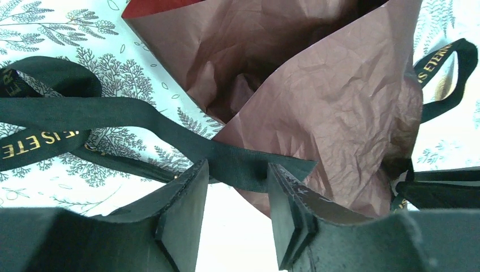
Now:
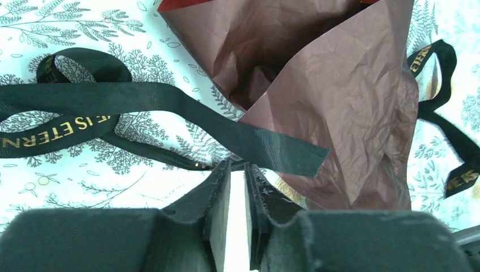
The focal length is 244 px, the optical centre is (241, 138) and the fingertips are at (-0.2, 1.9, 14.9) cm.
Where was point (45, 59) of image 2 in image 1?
[2, 69]
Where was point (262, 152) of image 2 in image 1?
[236, 170]
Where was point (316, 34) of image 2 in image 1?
[304, 44]
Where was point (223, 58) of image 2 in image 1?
[198, 69]
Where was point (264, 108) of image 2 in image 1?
[238, 127]
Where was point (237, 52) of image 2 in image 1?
[214, 62]
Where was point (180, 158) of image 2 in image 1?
[158, 171]
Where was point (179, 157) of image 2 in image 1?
[156, 169]
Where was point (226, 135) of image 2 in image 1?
[199, 154]
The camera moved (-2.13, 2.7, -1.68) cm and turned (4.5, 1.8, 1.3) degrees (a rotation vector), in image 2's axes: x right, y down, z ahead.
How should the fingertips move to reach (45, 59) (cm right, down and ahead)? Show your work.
Match in image 1: (2, 69)
Lens distortion: small
Corrected for the turn = (2, 69) rotated by (-4.5, -1.8, -1.3) degrees = (-10, 93)
Shift in x = -10 - 45 = -55 px
Pixels from centre = -10 - 241 = -251 px
Depth = (focal length * move right - pixels from centre * move ahead) / shift = (244 * (-2.13) - (-251) * (-1.68)) / (-55) = (-519.72 - 421.68) / (-55) = -941.4 / (-55) = 17.1 cm
Right of the camera ≈ -13.9 cm
Down from the camera ≈ -5.6 cm
From the fingertips = (right, down, depth) - fingertips = (-13.9, -5.6, 17.1) - (-0.2, 1.9, 14.9) = (-13.7, -7.5, 2.2) cm
Is that point where the fingertips would close? no
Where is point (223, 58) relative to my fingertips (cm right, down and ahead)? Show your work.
Match in image 1: (198, 69)
Lens distortion: small
Corrected for the turn = (198, 69) rotated by (-4.5, -1.8, -1.3) degrees = (190, 90)
Shift in x = 190 - 223 = -33 px
Pixels from centre = 190 - 241 = -51 px
Depth = (focal length * move right - pixels from centre * move ahead) / shift = (244 * (-2.13) - (-51) * (-1.68)) / (-33) = (-519.72 - 85.68) / (-33) = -605.4 / (-33) = 18.3 cm
Right of the camera = (x - centre x) * depth / focal length = (223 - 241) * 18.3 / 244 = -1.4 cm
Down from the camera = (y - centre y) * depth / focal length = (58 - 138) * 18.3 / 244 = -6.0 cm
From the fingertips = (right, down, depth) - fingertips = (-1.4, -6.0, 18.3) - (-0.2, 1.9, 14.9) = (-1.2, -7.9, 3.4) cm
Is that point where the fingertips would close? no
